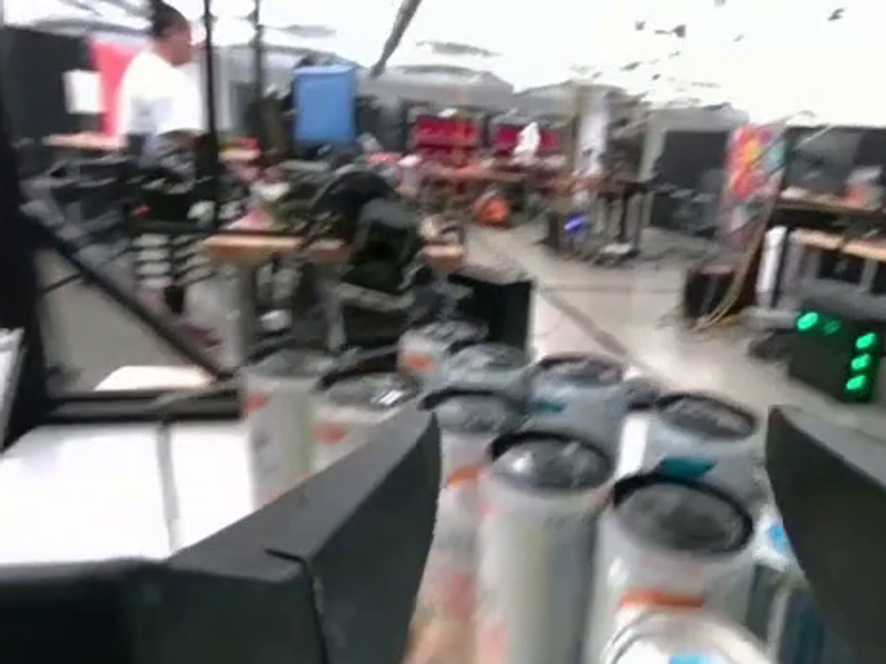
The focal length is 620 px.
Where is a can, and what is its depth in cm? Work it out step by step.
Location: (545, 483)
Edges: (479, 557), (590, 560)
Size in the image = √((590 − 479)² + (560 − 557)²) = 111 px
Physical size ≈ 4.4 cm
Distance from the camera = focal length × physical size ÷ size in the image = 620 × 4.4 ÷ 111 = 24.6 cm
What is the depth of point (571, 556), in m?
0.230
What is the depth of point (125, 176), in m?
1.846
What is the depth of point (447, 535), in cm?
27.6
